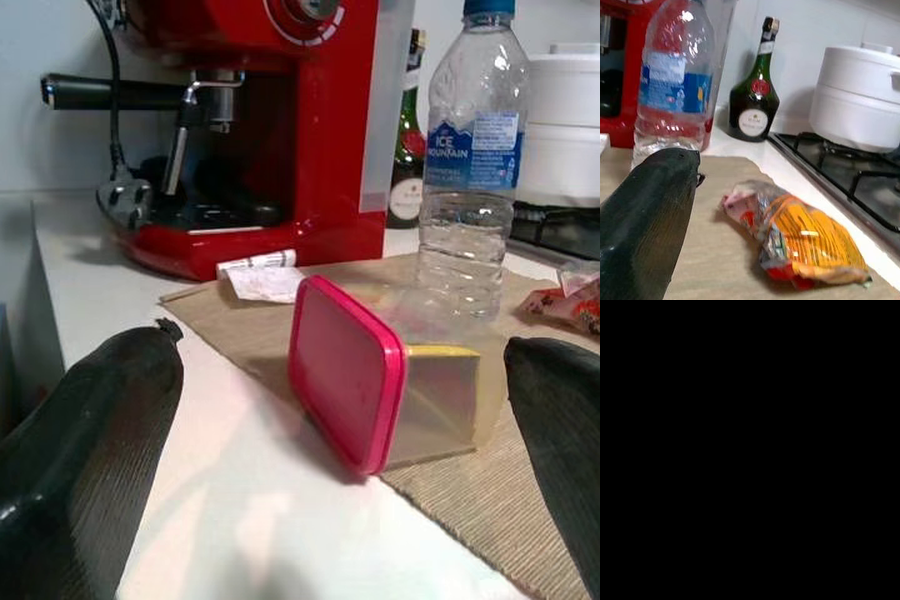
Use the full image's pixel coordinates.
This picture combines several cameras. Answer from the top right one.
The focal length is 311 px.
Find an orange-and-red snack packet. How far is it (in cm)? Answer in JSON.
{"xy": [798, 237], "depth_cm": 23.1}
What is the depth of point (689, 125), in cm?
27.9
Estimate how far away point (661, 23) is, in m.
0.259
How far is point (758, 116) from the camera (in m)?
0.615
